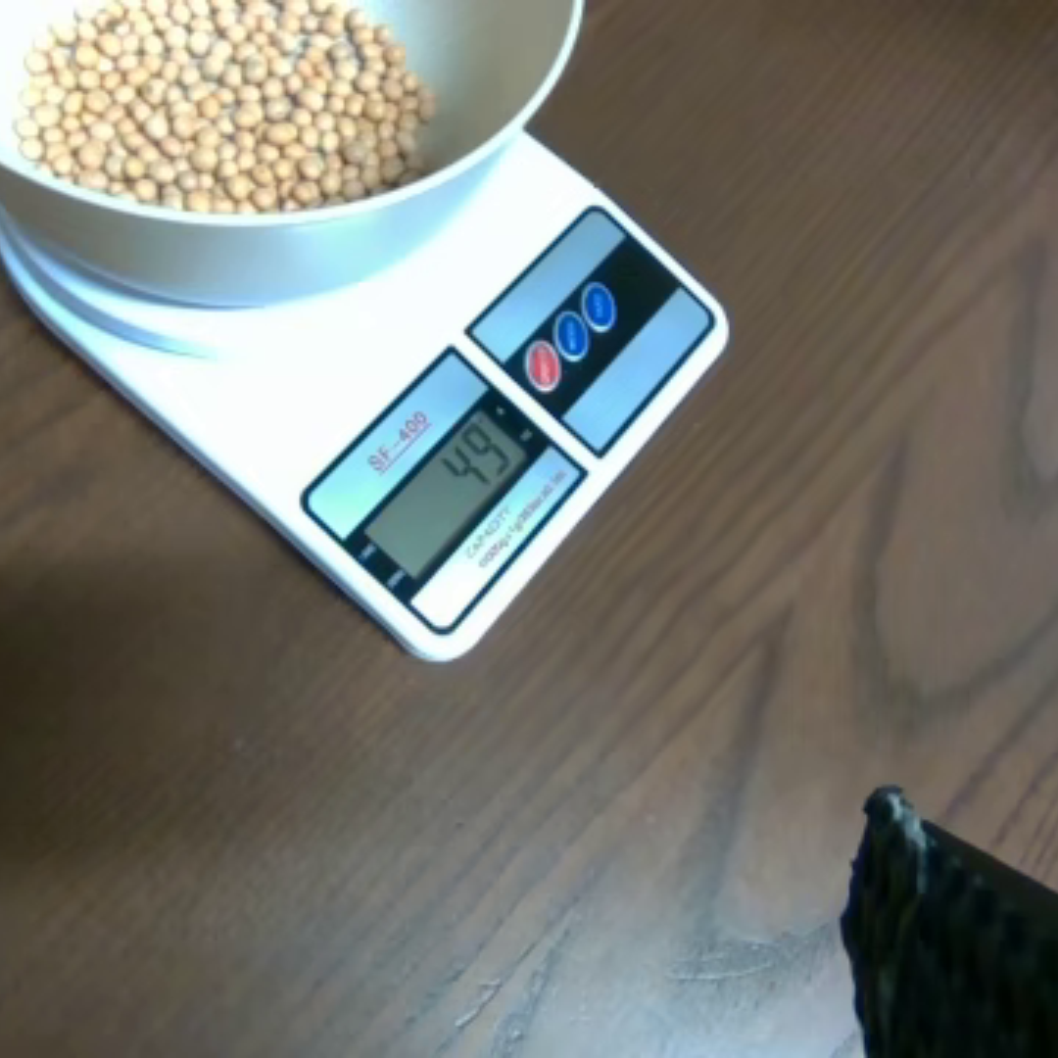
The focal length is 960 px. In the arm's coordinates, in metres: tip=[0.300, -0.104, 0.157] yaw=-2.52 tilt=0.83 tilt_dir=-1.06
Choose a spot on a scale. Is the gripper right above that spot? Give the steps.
Scale: at (421, 409)
Where the gripper would land: (332, 887)
Gap right in the image: about 0.020 m
Gap up in the image: about 0.127 m
Image right, in the arm's axes = (cos(yaw), sin(yaw)) = (cos(-2.52), sin(-2.52)) = (-0.813, -0.582)
Image up, in the arm's axes = (-sin(yaw), cos(yaw)) = (0.582, -0.813)
Move = gap right * image right + gap up * image up = 0.020 * (-0.813, -0.582) + 0.127 * (0.582, -0.813) = (0.058, -0.115) m
New position = tip + move = (0.300, -0.104) + (0.058, -0.115) = (0.358, -0.219) m
Distance to move = sqrt(0.058^2 + (-0.115)^2) = 0.129 m
Lined up (within 0.02 m)? 0.129 >= 0.02, so no
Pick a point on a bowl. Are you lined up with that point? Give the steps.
Bowl: at (486, 45)
Where the gripper would land: (332, 887)
Gap right in the image: about 0.030 m
Gap up in the image: about 0.212 m
Image right, in the arm's axes = (cos(yaw), sin(yaw)) = (cos(-2.52), sin(-2.52)) = (-0.813, -0.582)
Image up, in the arm's axes = (-sin(yaw), cos(yaw)) = (0.582, -0.813)
Move = gap right * image right + gap up * image up = 0.030 * (-0.813, -0.582) + 0.212 * (0.582, -0.813) = (0.099, -0.190) m
New position = tip + move = (0.300, -0.104) + (0.099, -0.190) = (0.399, -0.294) m
Distance to move = sqrt(0.099^2 + (-0.190)^2) = 0.214 m
Lined up (within 0.02 m)? 0.214 >= 0.02, so no
